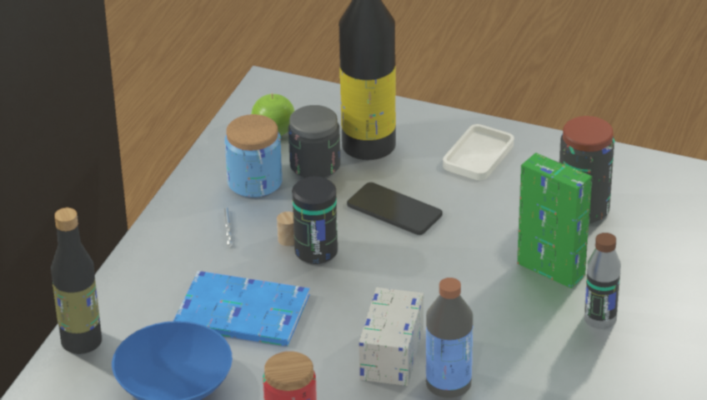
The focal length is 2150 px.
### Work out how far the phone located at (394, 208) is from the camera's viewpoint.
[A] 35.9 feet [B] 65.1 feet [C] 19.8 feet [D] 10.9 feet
[D] 10.9 feet

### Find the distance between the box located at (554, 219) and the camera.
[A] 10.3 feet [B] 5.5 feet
[A] 10.3 feet

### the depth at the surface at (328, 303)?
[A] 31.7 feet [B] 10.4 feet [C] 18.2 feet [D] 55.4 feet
[B] 10.4 feet

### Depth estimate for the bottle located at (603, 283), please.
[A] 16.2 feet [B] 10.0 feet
[B] 10.0 feet

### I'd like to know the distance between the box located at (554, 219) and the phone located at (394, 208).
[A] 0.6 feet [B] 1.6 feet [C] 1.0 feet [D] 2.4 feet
[C] 1.0 feet

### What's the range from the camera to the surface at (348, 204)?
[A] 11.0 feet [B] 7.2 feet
[A] 11.0 feet

